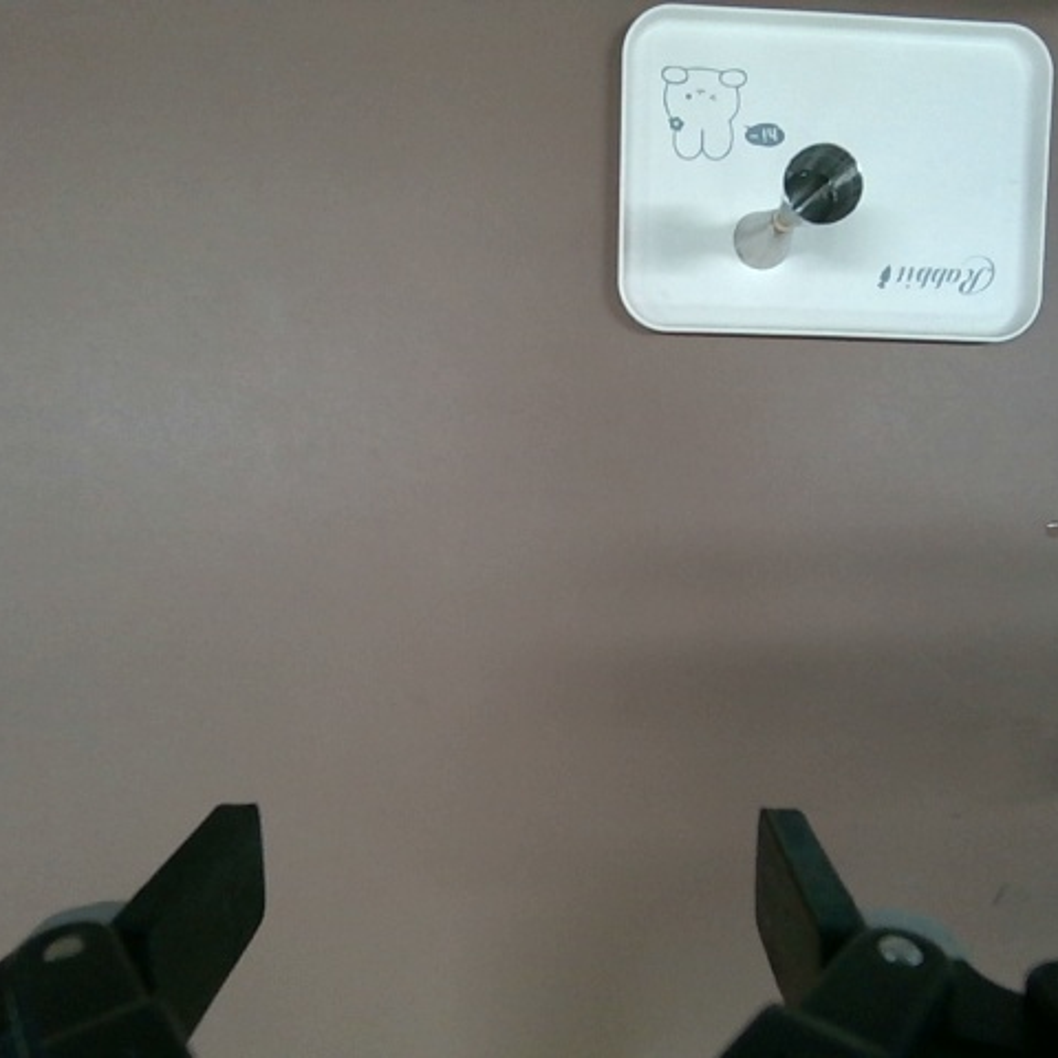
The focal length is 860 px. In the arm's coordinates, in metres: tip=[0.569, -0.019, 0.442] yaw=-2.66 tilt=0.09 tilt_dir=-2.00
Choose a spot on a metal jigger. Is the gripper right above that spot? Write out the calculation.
Metal jigger: at (823, 186)
Spot straight below the gripper: (506, 604)
Offset right in the image ≈ 0.185 m
Offset up in the image ≈ 0.250 m
Image right, in the arm's axes = (cos(yaw), sin(yaw)) = (cos(-2.66), sin(-2.66)) = (-0.886, -0.463)
Image up, in the arm's axes = (-sin(yaw), cos(yaw)) = (0.463, -0.886)
Move = offset right × image right + offset up × image up = 0.185 × (-0.886, -0.463) + 0.250 × (0.463, -0.886) = (-0.048, -0.307) m
New position = tip + move = (0.569, -0.019) + (-0.048, -0.307) = (0.521, -0.326) m
Length of the move = √((-0.048)² + (-0.307)²) = 0.311 m
Lined up (within 0.02 m)? 0.311 ≥ 0.02, so no
